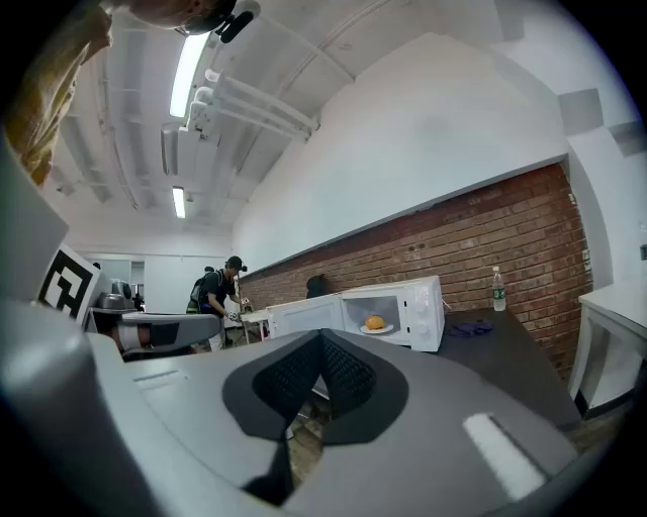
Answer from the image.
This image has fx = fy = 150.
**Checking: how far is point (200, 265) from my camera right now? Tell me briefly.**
3.81 metres.

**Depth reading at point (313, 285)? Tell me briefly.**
Maybe 1.53 metres.

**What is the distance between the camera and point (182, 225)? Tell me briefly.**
About 3.57 metres.

